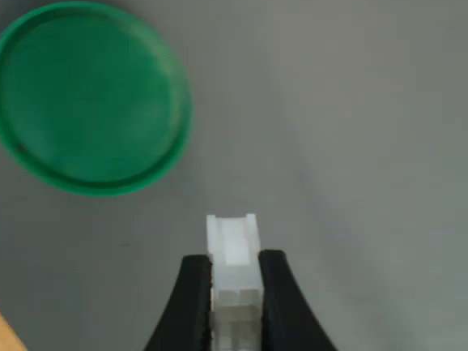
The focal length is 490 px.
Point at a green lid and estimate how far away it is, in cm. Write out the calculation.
Pixel: (87, 95)
Edges: (87, 2), (87, 194)
Span in pixels = 194 - 2 = 192 px
Actual span ≈ 8.6 cm
Depth = focal length · actual span / span in pixels = 490 · 8.6 / 192 = 21.9 cm
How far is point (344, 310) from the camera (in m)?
0.269
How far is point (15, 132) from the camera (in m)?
0.223
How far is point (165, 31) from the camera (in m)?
0.211
